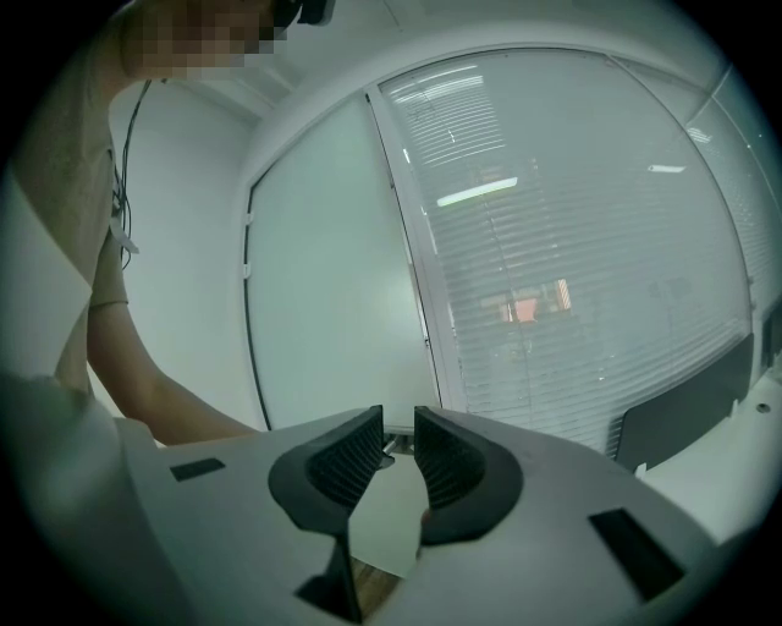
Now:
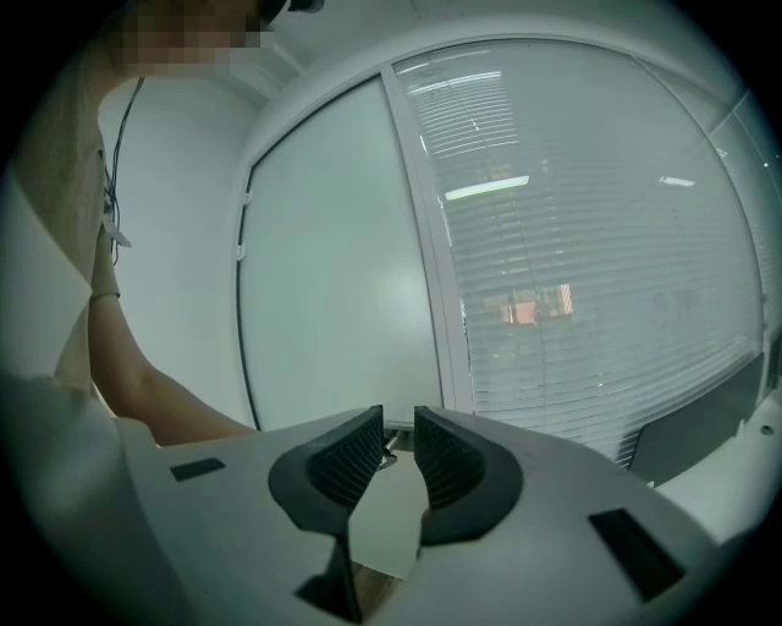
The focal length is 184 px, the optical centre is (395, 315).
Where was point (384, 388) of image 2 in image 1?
[382, 389]
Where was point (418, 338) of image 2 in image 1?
[414, 339]
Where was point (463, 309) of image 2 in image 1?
[452, 313]
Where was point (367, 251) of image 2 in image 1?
[363, 264]
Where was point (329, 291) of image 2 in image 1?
[331, 302]
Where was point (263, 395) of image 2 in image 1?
[275, 402]
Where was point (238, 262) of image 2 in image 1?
[245, 280]
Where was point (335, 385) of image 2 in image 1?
[343, 387]
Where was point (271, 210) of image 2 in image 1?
[271, 228]
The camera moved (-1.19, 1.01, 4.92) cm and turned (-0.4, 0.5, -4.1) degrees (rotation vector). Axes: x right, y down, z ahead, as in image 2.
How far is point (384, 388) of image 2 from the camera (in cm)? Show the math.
Same point in image 1: (382, 389)
Lens distortion: small
Corrected for the turn = (382, 389) rotated by (0.4, -0.5, 4.1) degrees = (375, 386)
Parallax in x = 375 - 384 = -9 px, too small to triangulate
Estimated depth ≈ 41.8 cm
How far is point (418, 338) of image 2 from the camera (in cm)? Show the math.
Same point in image 1: (414, 339)
Lens distortion: small
Corrected for the turn = (414, 339) rotated by (0.4, -0.5, 4.1) degrees = (411, 339)
Parallax in x = 411 - 418 = -7 px, too small to triangulate
Estimated depth ≈ 38.3 cm
